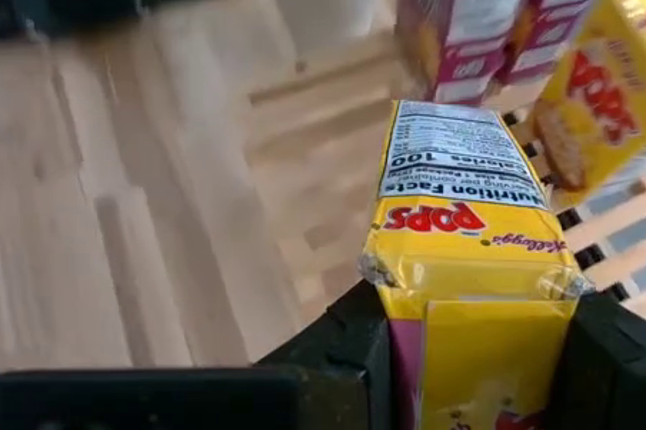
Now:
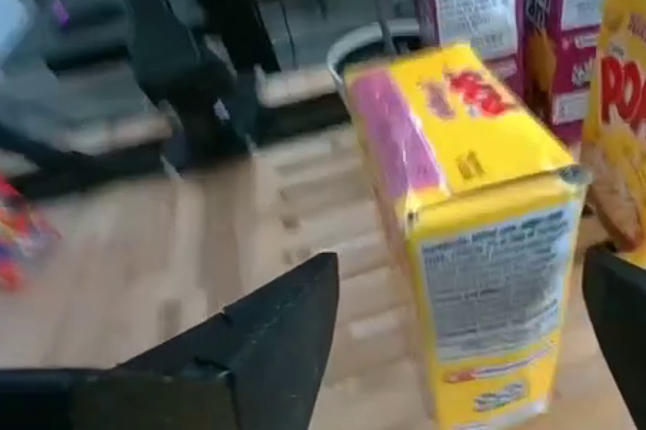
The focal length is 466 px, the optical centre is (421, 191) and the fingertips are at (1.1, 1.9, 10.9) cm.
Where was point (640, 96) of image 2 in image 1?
[605, 97]
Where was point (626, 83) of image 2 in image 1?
[594, 80]
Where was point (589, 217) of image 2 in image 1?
[537, 157]
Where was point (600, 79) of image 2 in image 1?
[572, 64]
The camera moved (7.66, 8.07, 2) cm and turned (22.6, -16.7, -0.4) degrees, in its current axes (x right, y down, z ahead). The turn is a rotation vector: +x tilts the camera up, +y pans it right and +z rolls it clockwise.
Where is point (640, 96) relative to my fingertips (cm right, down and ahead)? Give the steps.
Same point in image 1: (605, 97)
Lens distortion: small
Corrected for the turn = (605, 97) rotated by (-22.6, 16.7, 0.4) degrees = (789, 287)
Parallax in y = 287 - 96 = 191 px
Pixels from centre = 287 - 191 = 96 px
Depth = (focal length × move down - pixels from centre × move ahead) / parallax = (466 × 8.07 - 96 × 2) / 191 = (3760.62 - 192) / 191 = 3568.62 / 191 = 18.7 cm
Right of the camera = (x - centre x) × depth / focal length = (640 - 421) × 18.7 / 466 = 8.8 cm
Down from the camera = (y - centre y) × depth / focal length = (96 - 191) × 18.7 / 466 = -3.8 cm
Offset = (right, down, depth) - fingertips = (8.8, -3.8, 18.7) - (1.1, 1.9, 10.9) = (7.7, -5.7, 7.8) cm
Would closing now pinch that exact spot? no
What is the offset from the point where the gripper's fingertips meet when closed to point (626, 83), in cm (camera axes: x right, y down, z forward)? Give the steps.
Same point in image 1: (594, 80)
Lens distortion: small
Corrected for the turn = (594, 80) rotated by (-22.6, 16.7, 0.4) degrees = (770, 267)
Parallax in y = 267 - 83 = 184 px
Pixels from centre = 267 - 191 = 76 px
Depth = (focal length × move down - pixels from centre × move ahead) / parallax = (466 × 8.07 - 76 × 2) / 184 = (3760.62 - 152) / 184 = 3608.62 / 184 = 19.6 cm
Right of the camera = (x - centre x) × depth / focal length = (626 - 421) × 19.6 / 466 = 8.6 cm
Down from the camera = (y - centre y) × depth / focal length = (83 - 191) × 19.6 / 466 = -4.5 cm
Offset = (right, down, depth) - fingertips = (8.6, -4.5, 19.6) - (1.1, 1.9, 10.9) = (7.5, -6.4, 8.7) cm
Would closing now pinch that exact spot? no
